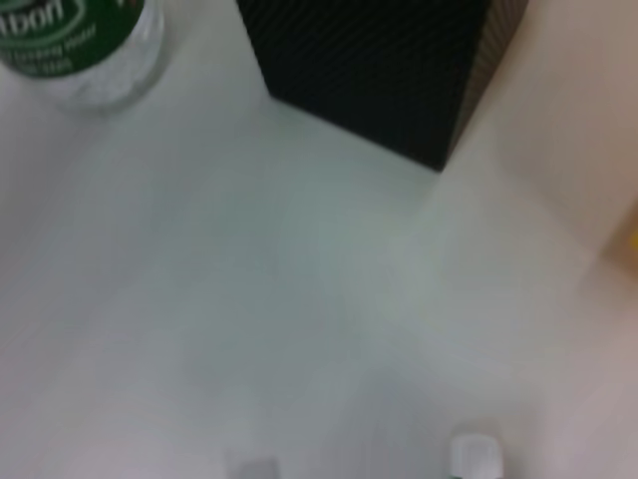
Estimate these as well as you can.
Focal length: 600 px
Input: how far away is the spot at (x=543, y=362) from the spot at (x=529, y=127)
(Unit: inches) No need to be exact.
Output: 3
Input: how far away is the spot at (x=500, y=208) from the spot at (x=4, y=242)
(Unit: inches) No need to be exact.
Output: 7
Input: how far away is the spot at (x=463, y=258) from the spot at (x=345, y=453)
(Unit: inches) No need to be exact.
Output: 3
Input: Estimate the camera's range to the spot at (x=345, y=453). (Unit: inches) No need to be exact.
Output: 8
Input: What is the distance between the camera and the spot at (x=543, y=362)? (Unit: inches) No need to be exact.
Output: 8
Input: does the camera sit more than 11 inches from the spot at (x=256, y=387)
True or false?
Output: false
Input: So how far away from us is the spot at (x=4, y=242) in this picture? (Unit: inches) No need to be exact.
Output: 9
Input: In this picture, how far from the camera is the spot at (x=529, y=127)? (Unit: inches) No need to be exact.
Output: 9
